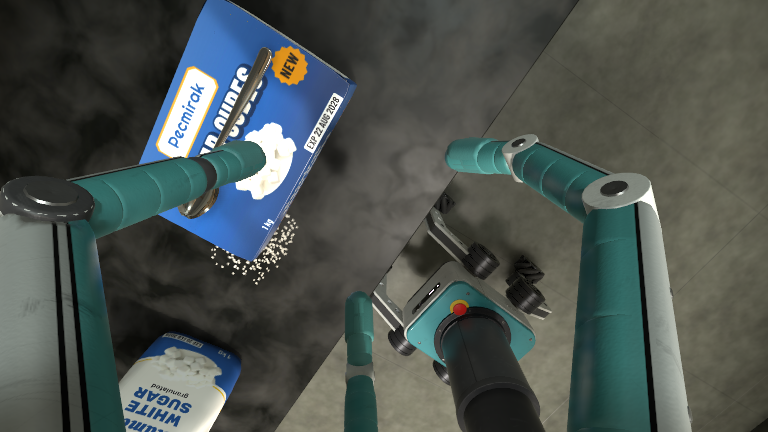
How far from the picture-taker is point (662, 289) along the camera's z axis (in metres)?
0.062

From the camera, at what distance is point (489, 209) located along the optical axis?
1.235 metres

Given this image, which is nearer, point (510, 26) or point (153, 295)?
point (510, 26)

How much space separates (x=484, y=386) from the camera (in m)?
0.689

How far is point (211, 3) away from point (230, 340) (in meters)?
0.320

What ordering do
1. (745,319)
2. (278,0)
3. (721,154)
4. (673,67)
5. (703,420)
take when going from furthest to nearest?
(703,420)
(745,319)
(721,154)
(673,67)
(278,0)

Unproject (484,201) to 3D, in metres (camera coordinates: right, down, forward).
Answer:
(0.341, -0.049, 1.226)

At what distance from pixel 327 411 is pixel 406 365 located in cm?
41.2

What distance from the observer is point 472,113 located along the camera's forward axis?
1.024 feet

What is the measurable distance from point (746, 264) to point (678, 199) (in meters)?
0.394

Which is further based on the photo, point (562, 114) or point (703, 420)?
point (703, 420)

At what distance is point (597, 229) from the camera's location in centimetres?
7.8

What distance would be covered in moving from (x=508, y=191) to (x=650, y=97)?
0.502 m

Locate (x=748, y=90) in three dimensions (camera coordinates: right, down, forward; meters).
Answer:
(1.115, -0.384, 1.104)

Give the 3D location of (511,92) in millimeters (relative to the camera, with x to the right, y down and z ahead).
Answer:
(108, -105, 306)

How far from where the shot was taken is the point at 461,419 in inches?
28.21

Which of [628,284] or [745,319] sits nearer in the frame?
[628,284]

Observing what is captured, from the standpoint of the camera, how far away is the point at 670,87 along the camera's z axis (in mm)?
1103

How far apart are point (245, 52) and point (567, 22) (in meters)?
1.108

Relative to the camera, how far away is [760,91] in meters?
1.105

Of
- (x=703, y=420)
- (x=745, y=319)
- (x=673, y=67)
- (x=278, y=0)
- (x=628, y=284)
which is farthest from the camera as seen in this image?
(x=703, y=420)

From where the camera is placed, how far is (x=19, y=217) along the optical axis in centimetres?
6.7

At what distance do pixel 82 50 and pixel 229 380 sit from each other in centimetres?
32.3
